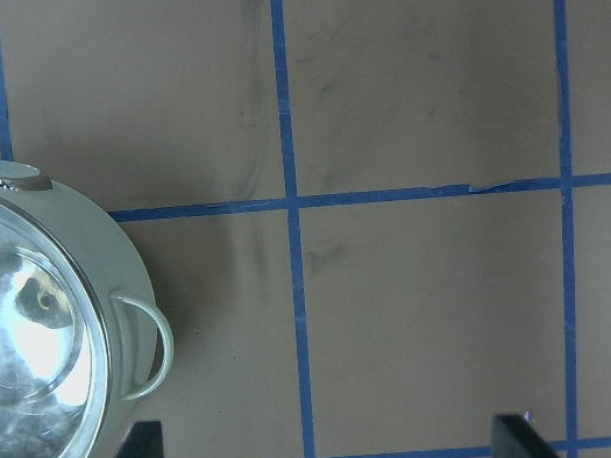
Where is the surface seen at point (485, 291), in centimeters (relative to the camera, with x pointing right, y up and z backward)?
(15.7, -5.4, -47.4)

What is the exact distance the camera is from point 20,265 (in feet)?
1.301

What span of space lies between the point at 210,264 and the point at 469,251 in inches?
8.86

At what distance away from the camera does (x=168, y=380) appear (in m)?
0.477

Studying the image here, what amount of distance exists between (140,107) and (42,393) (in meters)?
0.241

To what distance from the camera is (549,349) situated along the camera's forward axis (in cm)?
48.0

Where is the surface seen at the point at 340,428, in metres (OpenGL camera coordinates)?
(0.031, -0.179, -0.485)

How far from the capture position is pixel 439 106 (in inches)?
17.98

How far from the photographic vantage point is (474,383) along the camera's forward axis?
482 mm

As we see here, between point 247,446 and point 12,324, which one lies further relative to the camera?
point 247,446

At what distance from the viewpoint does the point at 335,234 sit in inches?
18.35

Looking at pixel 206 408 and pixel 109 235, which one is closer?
pixel 109 235

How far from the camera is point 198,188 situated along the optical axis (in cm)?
46.0

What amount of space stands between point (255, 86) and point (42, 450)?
1.059ft

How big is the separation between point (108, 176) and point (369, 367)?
0.927 ft

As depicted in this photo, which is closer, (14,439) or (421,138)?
(14,439)

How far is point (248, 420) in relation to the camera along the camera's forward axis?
0.482m

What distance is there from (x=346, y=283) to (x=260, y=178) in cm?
11.8

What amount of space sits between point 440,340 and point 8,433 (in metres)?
0.355

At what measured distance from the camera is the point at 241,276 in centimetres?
46.8

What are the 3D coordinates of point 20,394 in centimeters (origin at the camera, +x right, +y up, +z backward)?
(-21.7, -12.7, -40.3)
